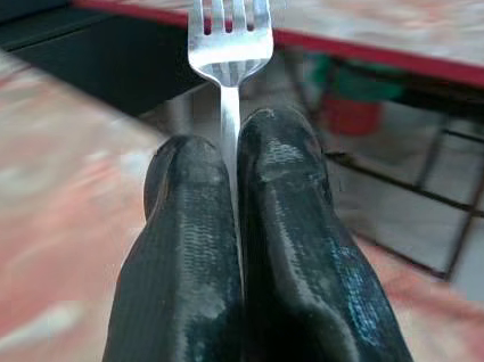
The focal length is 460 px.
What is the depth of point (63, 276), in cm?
23.1
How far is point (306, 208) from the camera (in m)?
0.07
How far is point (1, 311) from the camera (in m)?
0.21
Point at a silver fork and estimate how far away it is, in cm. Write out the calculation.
Position in the image: (224, 57)
Edges: (190, 65), (264, 65)
Size in pixels = 264 - 190 = 74 px
Actual size: about 1.9 cm
Depth = focal length * actual size / size in pixels = 460 * 1.9 / 74 = 11.8 cm
